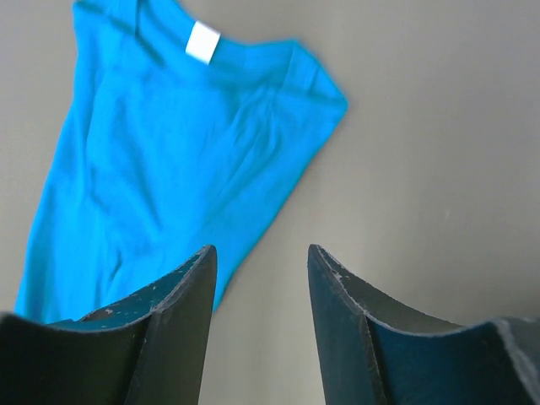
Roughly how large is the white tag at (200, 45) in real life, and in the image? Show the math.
Real size ≈ 2.8 cm
Endpoints: (195, 57), (209, 27)
Size in the image = √((209 - 195)² + (57 - 27)²) = 33 px
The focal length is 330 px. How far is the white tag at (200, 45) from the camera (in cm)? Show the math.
Depth = focal length × real size / size in the image = 330 × 2.8 / 33 = 28.0 cm
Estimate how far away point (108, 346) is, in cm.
4.6
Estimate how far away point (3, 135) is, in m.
0.343
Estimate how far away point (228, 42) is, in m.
0.288
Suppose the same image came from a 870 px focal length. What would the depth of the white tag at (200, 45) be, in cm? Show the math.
Depth = focal length × real size / size in the image = 870 × 2.8 / 33 = 73.8 cm
